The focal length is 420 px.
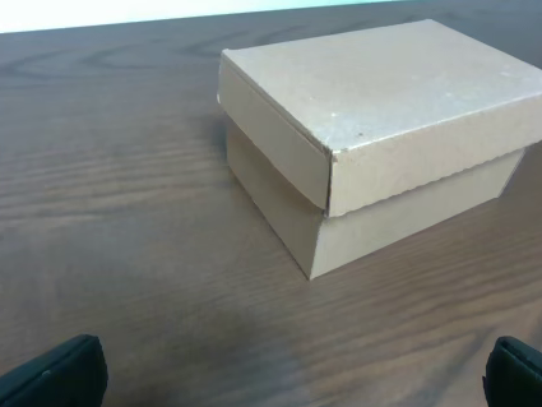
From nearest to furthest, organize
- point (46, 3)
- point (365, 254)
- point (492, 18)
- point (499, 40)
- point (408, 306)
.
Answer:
point (408, 306)
point (365, 254)
point (46, 3)
point (499, 40)
point (492, 18)

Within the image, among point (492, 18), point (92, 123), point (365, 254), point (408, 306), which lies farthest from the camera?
point (492, 18)

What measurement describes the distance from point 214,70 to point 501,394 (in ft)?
1.46

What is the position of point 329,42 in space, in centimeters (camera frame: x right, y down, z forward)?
(4.3, -11.6, 29.9)

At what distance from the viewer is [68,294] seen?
0.847ft

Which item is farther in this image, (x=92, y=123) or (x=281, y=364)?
(x=92, y=123)

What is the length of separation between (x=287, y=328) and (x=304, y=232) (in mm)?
59

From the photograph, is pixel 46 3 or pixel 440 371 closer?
pixel 440 371

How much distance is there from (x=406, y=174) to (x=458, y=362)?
0.12 m

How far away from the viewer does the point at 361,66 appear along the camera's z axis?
26.9 cm

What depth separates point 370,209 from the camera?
250 millimetres

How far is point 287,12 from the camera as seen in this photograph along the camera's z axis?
614 millimetres

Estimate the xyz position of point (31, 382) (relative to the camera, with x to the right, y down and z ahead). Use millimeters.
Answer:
(-42, 31, 73)

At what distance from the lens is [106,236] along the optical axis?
0.958 ft

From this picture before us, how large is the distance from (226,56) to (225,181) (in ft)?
0.33

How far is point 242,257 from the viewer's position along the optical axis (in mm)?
285

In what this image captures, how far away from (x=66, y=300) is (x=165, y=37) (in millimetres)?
378

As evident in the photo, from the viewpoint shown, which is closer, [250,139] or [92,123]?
[250,139]

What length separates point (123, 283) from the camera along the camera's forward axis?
0.27 meters

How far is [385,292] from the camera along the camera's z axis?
0.27 meters

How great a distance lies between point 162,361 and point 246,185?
0.15 m

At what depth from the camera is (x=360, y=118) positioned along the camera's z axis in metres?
0.22

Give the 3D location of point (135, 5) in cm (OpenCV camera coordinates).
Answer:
(-17.4, -25.6, 54.8)
